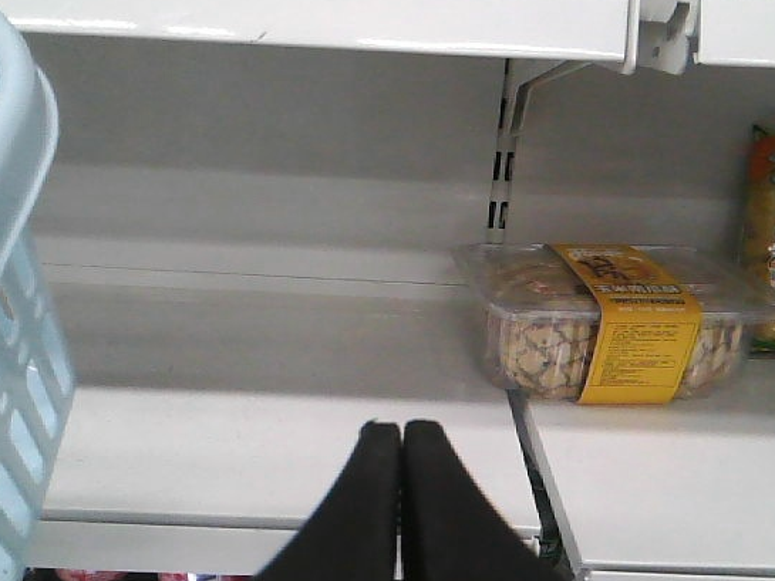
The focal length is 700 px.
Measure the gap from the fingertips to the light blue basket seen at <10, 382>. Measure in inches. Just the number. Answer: 5.9
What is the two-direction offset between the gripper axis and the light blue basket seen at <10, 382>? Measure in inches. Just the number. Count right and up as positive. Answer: -4.7, -1.1
